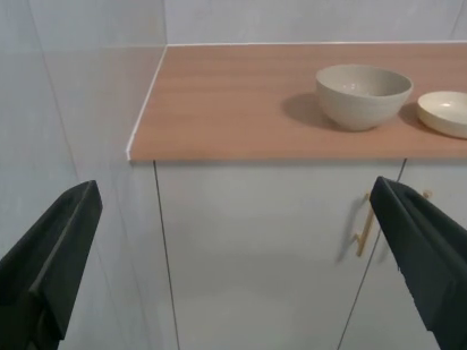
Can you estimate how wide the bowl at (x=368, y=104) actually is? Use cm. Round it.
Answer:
roughly 12cm
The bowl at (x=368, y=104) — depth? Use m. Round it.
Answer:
roughly 0.53m
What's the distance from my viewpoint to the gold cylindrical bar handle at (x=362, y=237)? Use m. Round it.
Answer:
roughly 0.66m
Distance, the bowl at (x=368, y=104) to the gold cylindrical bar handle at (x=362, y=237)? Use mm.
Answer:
roughly 245mm
